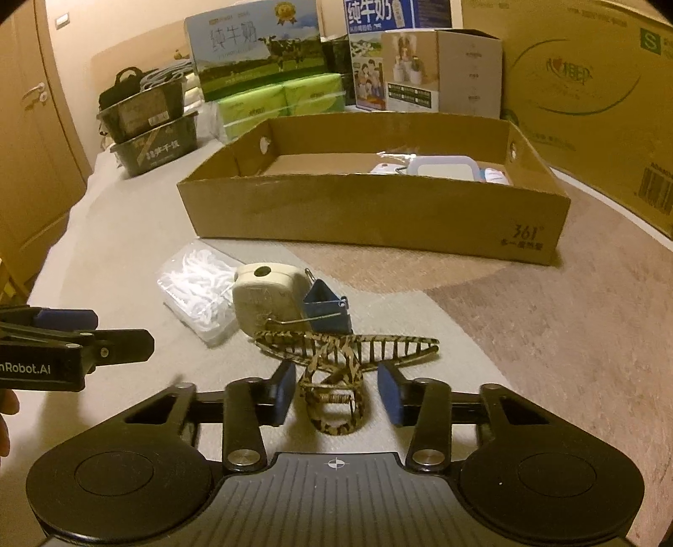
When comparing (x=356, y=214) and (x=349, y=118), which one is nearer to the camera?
(x=356, y=214)

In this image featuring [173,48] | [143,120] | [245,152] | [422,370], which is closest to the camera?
[422,370]

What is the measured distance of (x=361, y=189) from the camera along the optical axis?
0.22 m

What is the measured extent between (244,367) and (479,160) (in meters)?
0.38

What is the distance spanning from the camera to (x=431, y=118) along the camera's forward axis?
0.34 metres

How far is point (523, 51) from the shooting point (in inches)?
11.32

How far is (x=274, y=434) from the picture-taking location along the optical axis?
15.6 centimetres

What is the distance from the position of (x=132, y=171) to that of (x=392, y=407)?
2.260ft

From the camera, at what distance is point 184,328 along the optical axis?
0.22m

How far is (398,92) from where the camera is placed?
404 mm

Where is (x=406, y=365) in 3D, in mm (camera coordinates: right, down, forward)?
(41, 44, 178)

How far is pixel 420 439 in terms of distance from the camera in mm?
64

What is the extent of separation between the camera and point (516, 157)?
30.4cm

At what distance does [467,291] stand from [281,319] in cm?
13.1

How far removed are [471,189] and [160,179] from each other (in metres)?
0.51

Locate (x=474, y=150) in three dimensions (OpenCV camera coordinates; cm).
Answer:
(18.2, -18.5, 35.7)

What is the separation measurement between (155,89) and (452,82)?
1.748 feet

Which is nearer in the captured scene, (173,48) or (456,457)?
(456,457)

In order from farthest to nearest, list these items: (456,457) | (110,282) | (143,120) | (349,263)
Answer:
(143,120)
(110,282)
(349,263)
(456,457)

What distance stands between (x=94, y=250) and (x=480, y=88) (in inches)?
22.93

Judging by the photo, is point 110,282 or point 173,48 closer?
point 110,282

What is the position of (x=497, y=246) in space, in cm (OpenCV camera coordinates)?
(12.7, -3.5, 22.3)

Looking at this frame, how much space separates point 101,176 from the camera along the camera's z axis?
639mm
